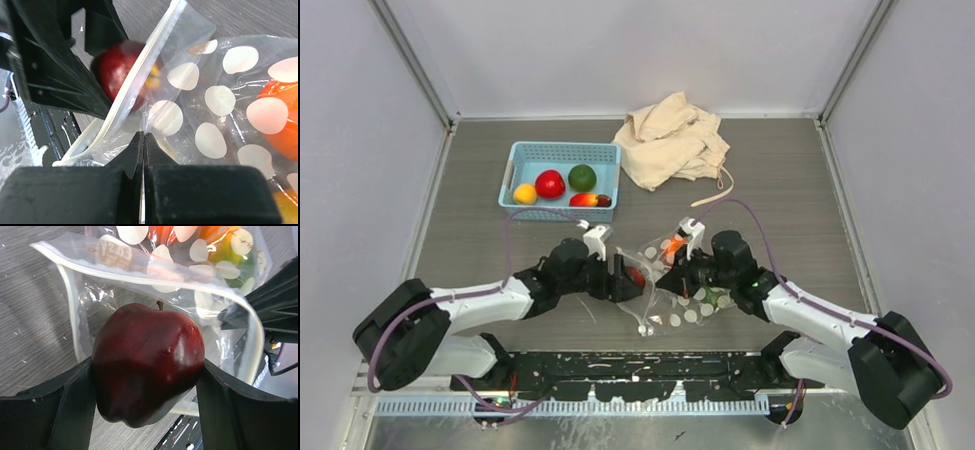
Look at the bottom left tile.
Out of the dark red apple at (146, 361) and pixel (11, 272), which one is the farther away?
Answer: Pixel (11, 272)
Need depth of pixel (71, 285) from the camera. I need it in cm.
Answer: 15.2 centimetres
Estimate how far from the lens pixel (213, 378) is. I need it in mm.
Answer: 99 millimetres
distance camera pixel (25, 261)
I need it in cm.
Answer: 13.8 centimetres
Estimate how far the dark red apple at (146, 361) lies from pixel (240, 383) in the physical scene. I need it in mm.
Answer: 48 millimetres
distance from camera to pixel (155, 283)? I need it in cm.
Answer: 12.6 centimetres
